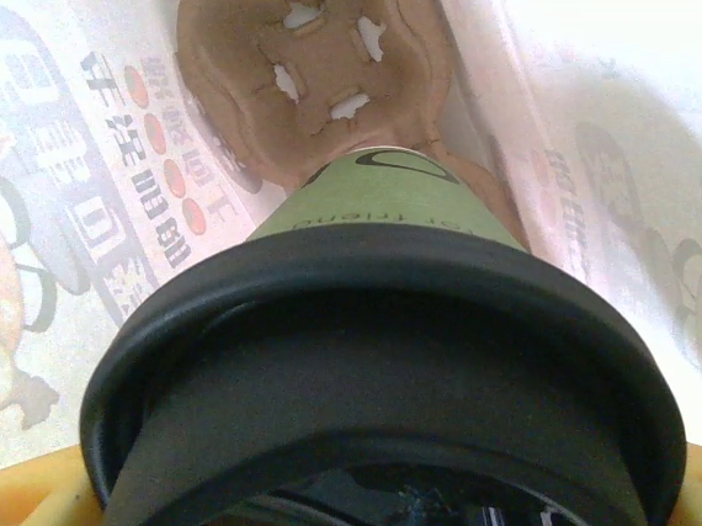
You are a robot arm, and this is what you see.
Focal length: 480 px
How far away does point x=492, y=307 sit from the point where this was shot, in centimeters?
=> Roughly 6.1 cm.
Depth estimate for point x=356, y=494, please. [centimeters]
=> Roughly 7.1 cm.
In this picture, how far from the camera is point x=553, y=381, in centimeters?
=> Roughly 6.1 cm.
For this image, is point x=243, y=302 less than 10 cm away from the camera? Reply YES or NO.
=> YES.
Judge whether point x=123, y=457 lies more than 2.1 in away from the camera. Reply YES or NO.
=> YES.
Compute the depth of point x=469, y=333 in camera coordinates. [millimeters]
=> Roughly 61 mm.
